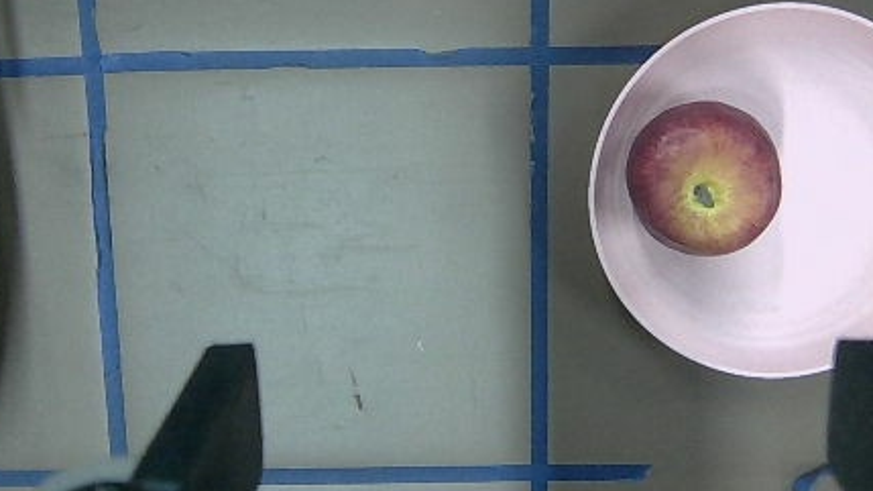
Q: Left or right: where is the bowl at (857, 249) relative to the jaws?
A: right
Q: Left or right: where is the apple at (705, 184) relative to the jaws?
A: right
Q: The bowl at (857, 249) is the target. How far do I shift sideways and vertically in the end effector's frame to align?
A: 188 mm to the right; 96 mm down
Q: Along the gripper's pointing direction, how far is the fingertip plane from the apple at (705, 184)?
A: 281 mm
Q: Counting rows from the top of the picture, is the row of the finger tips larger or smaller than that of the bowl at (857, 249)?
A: larger
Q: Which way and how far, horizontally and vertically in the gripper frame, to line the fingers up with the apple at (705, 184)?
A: 89 mm to the right; 42 mm down
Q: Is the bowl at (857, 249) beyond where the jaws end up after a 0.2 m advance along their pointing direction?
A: yes
